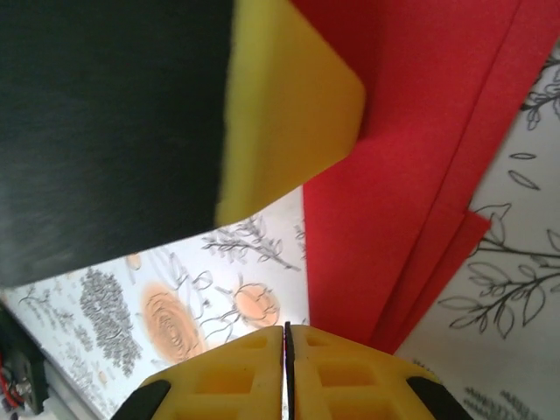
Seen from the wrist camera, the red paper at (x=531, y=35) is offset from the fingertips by 4.1 cm right.
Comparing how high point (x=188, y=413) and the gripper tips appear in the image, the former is lower.
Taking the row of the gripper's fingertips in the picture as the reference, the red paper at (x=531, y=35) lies above it.
